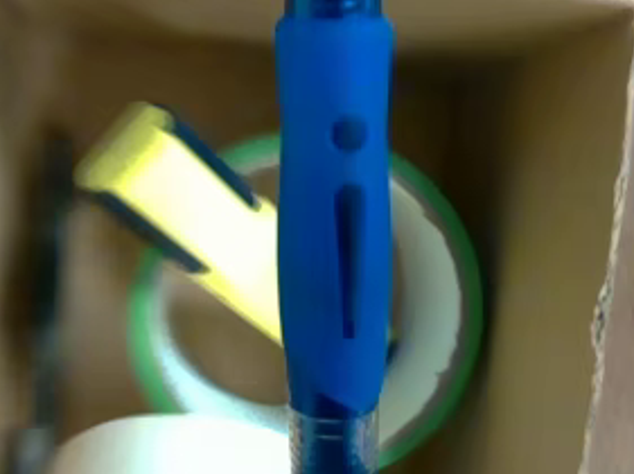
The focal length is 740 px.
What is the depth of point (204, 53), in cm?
21.8
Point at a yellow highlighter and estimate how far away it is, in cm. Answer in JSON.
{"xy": [150, 174], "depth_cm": 14.5}
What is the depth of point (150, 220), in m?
0.151
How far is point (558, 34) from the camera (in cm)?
16.6
